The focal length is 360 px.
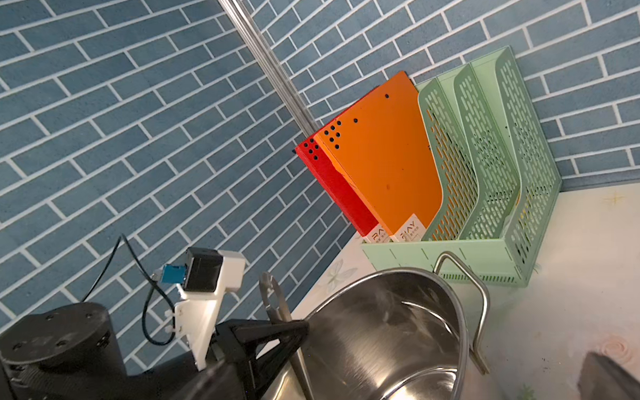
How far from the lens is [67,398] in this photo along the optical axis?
303 mm

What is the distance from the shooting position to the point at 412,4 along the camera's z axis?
0.631 m

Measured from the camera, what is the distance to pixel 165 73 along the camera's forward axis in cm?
86.0

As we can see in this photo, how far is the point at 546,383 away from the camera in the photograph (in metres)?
0.387

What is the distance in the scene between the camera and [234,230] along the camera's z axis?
918 mm

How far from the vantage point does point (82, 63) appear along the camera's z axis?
0.783 meters

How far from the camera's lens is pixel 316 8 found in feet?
2.599

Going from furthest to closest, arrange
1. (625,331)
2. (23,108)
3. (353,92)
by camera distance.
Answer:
(353,92)
(23,108)
(625,331)

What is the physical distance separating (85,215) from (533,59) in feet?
2.785

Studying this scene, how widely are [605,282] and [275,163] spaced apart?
0.771 m

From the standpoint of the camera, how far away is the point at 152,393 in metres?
0.339

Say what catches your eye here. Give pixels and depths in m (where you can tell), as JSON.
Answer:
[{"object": "slim grey spoon", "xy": [306, 376], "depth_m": 0.434}, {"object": "steel pot", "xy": [398, 336]}]

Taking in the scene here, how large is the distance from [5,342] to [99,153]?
21.49 inches

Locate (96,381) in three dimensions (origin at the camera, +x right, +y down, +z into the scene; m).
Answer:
(-0.155, 0.119, 0.313)

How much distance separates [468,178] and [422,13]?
1.011ft

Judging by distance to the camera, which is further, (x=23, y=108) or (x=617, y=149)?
(x=23, y=108)

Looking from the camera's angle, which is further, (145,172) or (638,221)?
(145,172)

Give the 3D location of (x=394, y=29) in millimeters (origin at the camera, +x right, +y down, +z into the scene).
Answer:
(153, -323, 687)
